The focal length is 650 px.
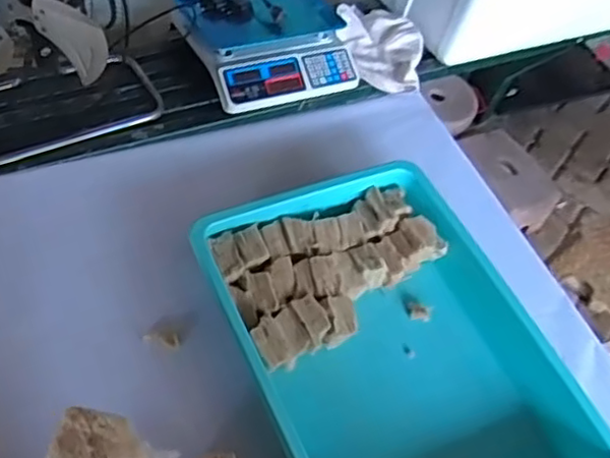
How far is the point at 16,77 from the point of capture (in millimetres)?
1265

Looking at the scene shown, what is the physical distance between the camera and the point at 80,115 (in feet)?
4.036

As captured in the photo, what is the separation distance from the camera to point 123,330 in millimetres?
642

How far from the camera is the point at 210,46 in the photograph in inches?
51.78

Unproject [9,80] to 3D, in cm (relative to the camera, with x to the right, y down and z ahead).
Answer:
(-63.0, -31.3, 125.9)

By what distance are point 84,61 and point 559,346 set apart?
2.674 feet

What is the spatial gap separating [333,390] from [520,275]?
25.0 cm

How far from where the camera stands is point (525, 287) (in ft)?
2.420

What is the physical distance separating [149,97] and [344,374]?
86.3 cm

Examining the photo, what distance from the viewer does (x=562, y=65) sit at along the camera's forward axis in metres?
2.111

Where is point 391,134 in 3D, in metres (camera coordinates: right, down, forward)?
(0.089, -0.109, 0.773)

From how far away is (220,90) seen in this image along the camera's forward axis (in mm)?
1281

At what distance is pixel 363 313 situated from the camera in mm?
652

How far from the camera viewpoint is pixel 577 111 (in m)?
2.126

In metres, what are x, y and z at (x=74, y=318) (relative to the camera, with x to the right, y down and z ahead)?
(-0.239, 0.091, 0.628)

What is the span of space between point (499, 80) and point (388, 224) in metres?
1.391

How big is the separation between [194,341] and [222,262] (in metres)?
0.078
